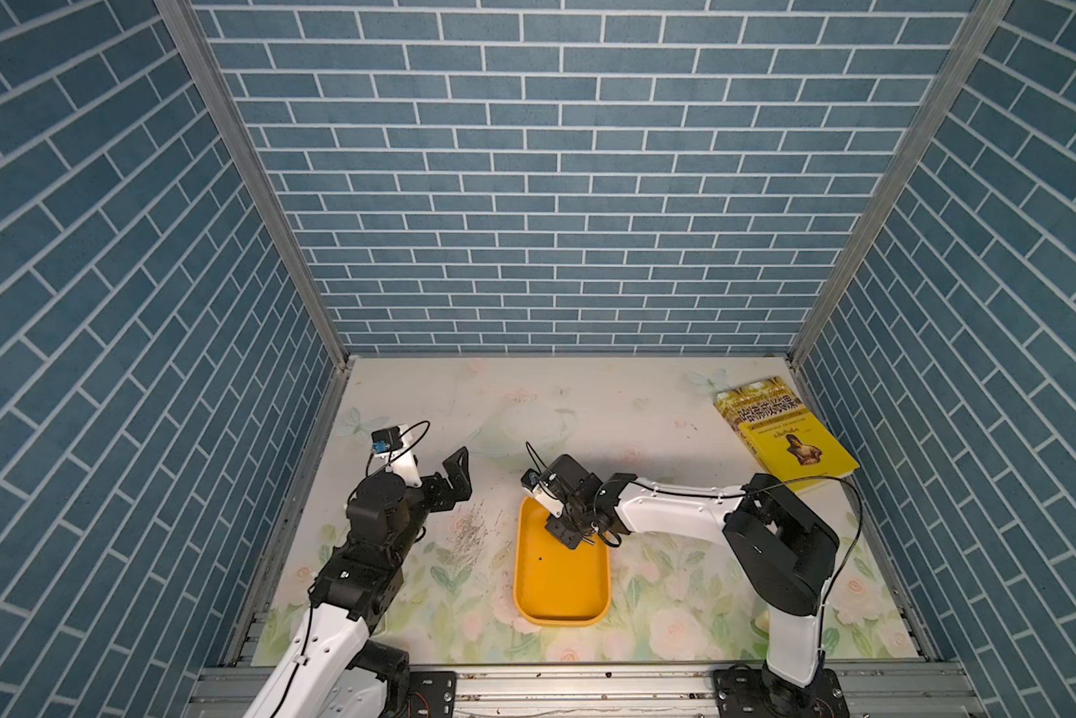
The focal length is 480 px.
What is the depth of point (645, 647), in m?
0.805
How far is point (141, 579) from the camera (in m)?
0.662
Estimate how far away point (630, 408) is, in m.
1.139
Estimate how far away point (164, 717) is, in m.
0.702
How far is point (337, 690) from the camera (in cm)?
60.4
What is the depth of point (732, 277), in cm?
109.1
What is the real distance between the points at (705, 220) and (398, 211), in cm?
62.4
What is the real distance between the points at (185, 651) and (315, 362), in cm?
63.5
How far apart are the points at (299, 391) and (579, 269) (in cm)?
69.1
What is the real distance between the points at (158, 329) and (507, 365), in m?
0.708
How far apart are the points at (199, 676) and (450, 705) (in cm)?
41.2
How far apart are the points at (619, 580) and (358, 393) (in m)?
0.748
